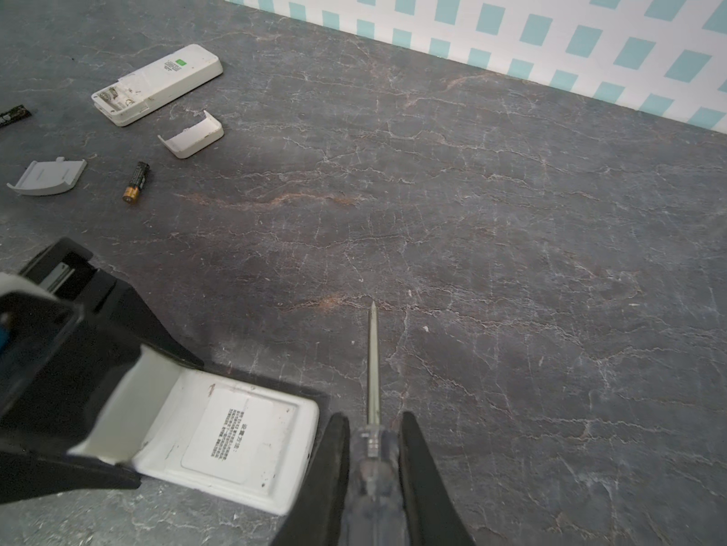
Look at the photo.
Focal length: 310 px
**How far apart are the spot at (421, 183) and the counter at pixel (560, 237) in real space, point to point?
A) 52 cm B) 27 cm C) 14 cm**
C

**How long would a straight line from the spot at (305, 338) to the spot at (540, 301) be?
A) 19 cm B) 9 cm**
A

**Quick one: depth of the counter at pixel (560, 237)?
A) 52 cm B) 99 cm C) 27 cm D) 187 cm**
C

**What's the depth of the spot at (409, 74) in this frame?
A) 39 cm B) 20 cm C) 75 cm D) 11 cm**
A

